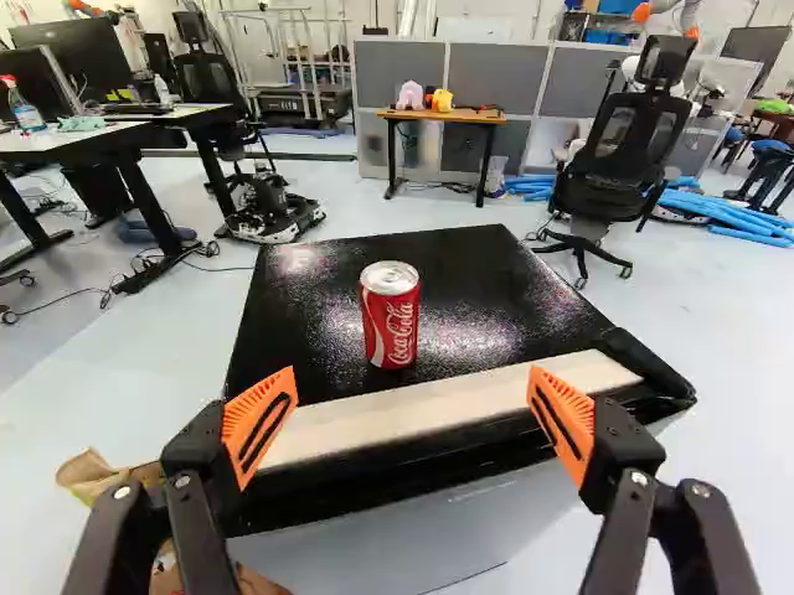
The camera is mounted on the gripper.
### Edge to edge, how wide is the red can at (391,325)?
It's about 53 millimeters across.

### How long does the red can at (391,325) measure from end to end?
Maybe 113 millimeters.

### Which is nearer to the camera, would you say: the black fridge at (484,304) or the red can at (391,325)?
Closer: the red can

